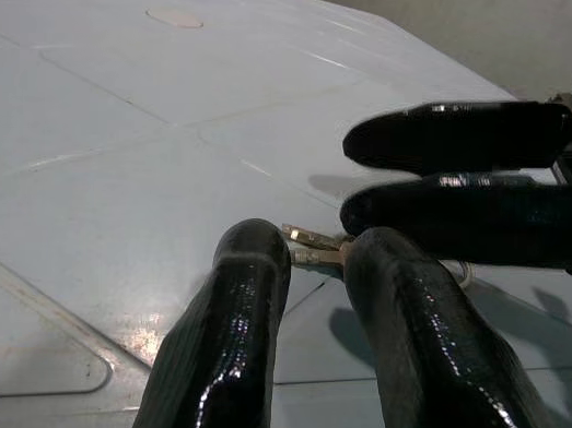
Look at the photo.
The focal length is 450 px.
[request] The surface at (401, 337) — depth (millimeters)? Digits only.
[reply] 68
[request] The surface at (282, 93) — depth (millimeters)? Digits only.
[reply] 289
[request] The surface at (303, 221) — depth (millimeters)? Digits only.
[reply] 173
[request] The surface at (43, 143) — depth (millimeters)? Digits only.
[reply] 166
